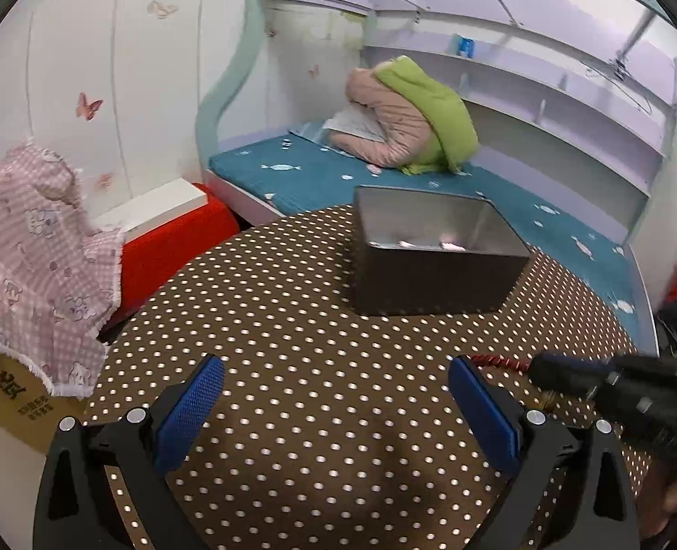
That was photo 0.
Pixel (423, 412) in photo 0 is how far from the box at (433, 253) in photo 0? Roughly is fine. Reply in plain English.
It comes to 11 cm.
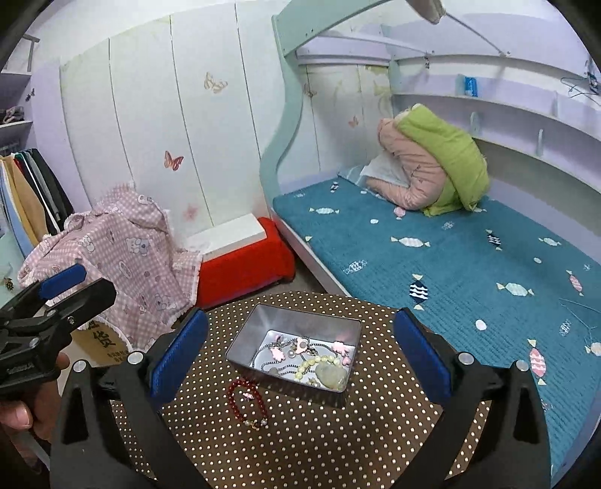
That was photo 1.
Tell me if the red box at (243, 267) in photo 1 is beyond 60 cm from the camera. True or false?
true
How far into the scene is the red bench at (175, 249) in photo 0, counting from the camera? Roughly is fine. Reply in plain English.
Around 97 cm.
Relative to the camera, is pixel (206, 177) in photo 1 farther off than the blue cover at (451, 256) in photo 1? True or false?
true
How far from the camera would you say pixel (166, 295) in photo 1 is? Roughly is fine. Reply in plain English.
Depth: 98 cm.
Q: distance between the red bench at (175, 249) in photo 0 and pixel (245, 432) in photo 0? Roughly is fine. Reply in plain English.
roughly 103 cm
